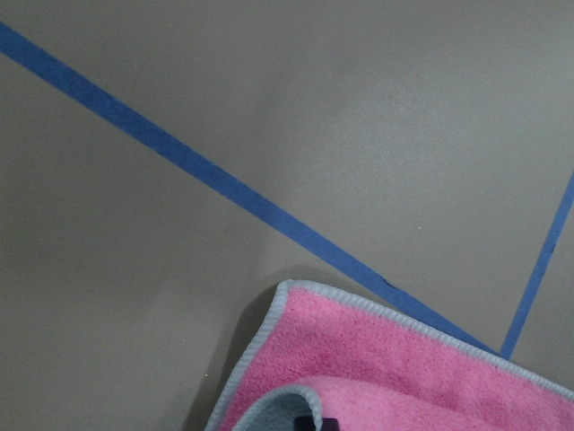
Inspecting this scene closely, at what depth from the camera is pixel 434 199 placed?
0.775ft

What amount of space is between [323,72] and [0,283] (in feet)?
0.561

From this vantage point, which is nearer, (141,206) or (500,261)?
(141,206)

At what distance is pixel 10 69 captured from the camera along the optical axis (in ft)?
0.536

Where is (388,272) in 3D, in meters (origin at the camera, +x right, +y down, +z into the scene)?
(0.055, 0.030, 0.226)

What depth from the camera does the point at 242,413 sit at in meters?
0.192

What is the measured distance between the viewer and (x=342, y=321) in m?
0.210

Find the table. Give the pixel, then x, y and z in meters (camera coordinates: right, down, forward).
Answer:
(377, 162), at (0.048, -0.030, 0.223)

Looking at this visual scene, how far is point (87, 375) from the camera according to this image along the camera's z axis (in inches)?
6.79

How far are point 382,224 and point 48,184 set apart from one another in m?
0.159

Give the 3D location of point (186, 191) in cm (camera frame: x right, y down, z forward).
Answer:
(-4.5, -1.2, 18.7)

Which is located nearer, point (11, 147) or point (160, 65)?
point (11, 147)

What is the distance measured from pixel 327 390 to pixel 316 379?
11mm

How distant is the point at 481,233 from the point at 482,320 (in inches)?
2.03

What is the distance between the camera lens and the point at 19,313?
6.45 inches

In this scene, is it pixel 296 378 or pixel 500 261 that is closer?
pixel 296 378

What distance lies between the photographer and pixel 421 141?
0.233m

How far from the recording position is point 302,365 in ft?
0.673
